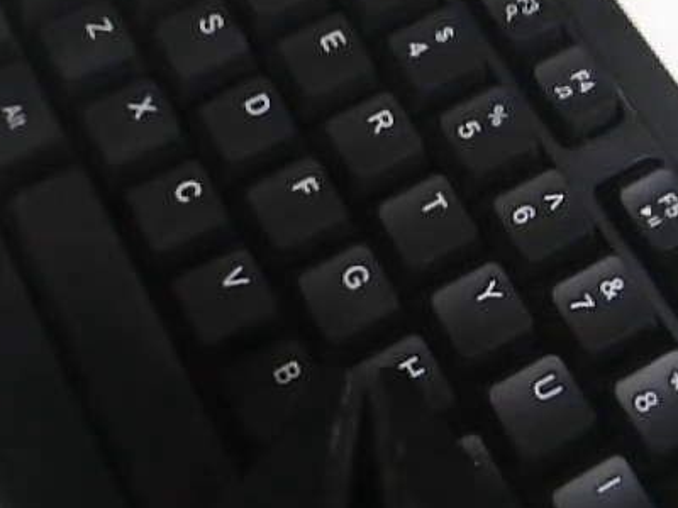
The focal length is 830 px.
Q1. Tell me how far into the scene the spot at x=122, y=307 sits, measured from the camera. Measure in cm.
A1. The spot at x=122, y=307 sits about 14.5 cm away.

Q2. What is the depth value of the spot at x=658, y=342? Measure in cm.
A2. Its depth is about 14.3 cm.

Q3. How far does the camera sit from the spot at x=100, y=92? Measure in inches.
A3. The camera is 6.2 in from the spot at x=100, y=92.

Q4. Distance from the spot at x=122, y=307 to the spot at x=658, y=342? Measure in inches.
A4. The distance is about 3.6 in.

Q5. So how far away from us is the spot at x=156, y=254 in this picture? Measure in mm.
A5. Around 147 mm.

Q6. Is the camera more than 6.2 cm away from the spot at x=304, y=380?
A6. yes

